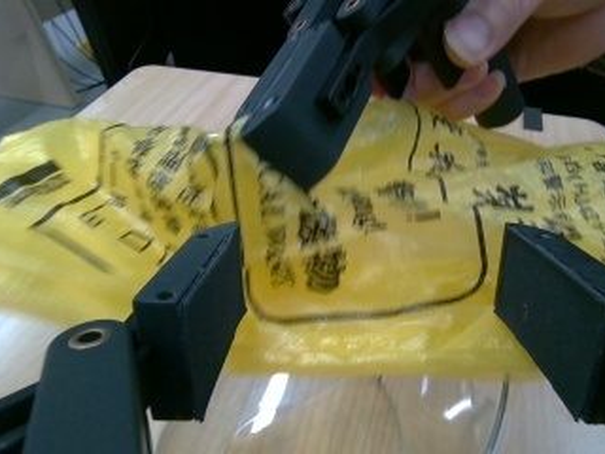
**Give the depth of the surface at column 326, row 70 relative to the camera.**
10.6 cm.

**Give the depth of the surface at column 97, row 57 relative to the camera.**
146.4 cm.

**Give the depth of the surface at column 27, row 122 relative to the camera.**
178.6 cm.

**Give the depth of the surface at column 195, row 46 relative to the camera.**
147.9 cm.

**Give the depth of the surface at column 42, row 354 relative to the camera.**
29.0 cm.

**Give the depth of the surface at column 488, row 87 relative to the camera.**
16.8 cm.

